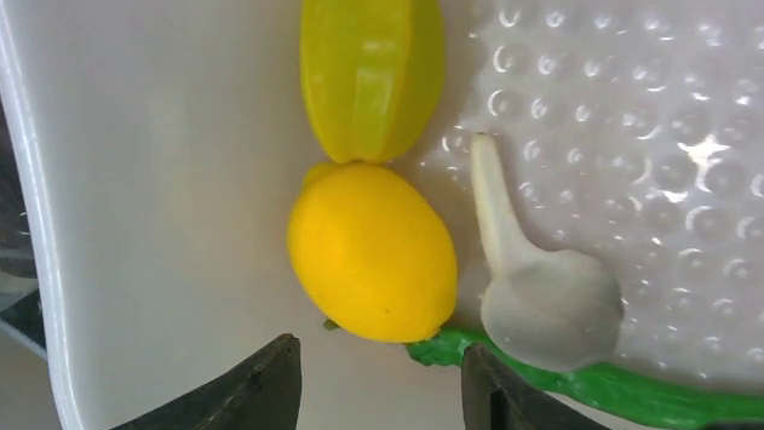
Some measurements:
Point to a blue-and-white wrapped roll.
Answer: not in frame
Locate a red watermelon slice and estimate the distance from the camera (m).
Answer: no red watermelon slice in view
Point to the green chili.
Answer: (667, 390)
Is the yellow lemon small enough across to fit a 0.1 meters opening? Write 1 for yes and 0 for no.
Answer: 1
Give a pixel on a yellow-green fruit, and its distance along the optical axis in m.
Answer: (373, 70), 0.190 meters
